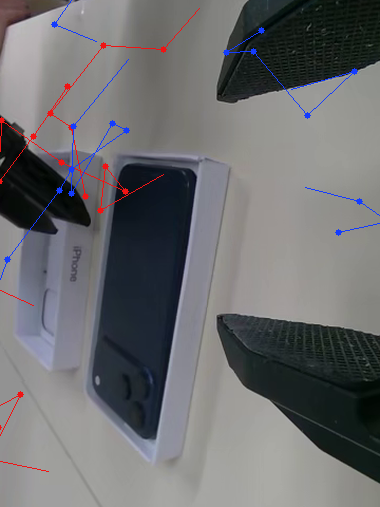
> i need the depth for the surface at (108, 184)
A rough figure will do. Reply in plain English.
From the lens, the surface at (108, 184) is about 330 millimeters away.
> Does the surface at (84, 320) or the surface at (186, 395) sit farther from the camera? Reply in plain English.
Of the surface at (84, 320) and the surface at (186, 395), the one sitting further away is the surface at (84, 320).
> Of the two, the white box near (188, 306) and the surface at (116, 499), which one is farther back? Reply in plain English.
Of the white box near (188, 306) and the surface at (116, 499), the one farther from the camera is the surface at (116, 499).
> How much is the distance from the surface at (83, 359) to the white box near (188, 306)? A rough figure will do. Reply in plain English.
From the surface at (83, 359) to the white box near (188, 306) it is 167 millimeters.
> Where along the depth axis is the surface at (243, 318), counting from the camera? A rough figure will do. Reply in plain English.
The camera sees the surface at (243, 318) at a depth of 101 millimeters.
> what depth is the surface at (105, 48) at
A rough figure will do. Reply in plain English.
Relative to the camera, the surface at (105, 48) sits at a depth of 347 millimeters.
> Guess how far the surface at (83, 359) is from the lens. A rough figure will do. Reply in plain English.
The distance from the camera to the surface at (83, 359) is 352 millimeters.
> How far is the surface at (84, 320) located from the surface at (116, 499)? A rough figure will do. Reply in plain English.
A string stretched from the surface at (84, 320) to the surface at (116, 499) would measure 136 millimeters.
